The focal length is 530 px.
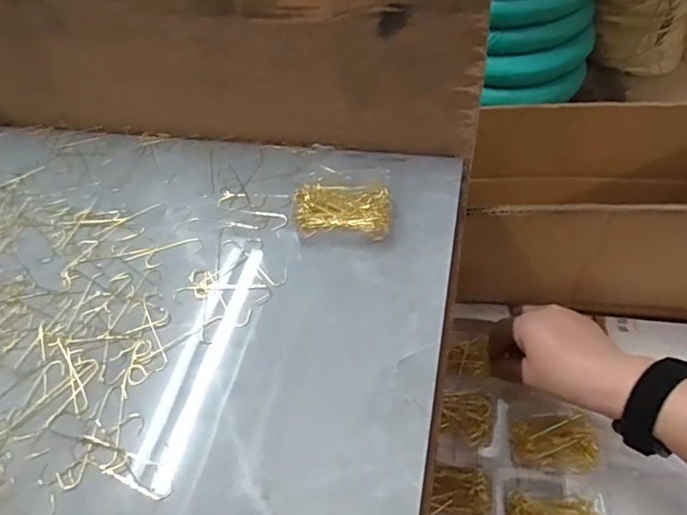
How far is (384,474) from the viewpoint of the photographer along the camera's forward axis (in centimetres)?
28.6

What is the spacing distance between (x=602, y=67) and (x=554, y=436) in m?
1.606

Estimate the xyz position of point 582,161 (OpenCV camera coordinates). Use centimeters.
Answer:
(50.2, -20.3, 111.5)

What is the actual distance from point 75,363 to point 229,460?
131mm

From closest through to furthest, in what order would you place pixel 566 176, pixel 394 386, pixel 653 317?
pixel 394 386, pixel 653 317, pixel 566 176

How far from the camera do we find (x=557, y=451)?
1.559ft

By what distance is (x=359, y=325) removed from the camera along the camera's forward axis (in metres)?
0.347

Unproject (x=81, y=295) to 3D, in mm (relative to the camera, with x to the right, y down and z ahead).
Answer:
(-193, 28, 390)

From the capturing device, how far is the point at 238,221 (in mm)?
419

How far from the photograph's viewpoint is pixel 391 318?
1.137 feet

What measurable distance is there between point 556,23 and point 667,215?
1.038 meters

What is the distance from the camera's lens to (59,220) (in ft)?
1.455

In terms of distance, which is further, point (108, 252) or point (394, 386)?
point (108, 252)

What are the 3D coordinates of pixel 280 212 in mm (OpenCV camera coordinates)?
(-50, -35, 416)

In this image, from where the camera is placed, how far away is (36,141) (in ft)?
1.681

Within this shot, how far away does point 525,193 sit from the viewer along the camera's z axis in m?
1.221

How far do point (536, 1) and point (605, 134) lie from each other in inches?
16.98

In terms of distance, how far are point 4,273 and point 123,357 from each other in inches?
5.55

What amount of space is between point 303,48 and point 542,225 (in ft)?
0.878

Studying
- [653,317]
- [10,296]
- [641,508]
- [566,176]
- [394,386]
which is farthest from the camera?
[566,176]

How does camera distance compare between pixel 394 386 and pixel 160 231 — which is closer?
pixel 394 386

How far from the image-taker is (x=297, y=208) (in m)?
0.405

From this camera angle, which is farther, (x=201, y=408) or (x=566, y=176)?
(x=566, y=176)
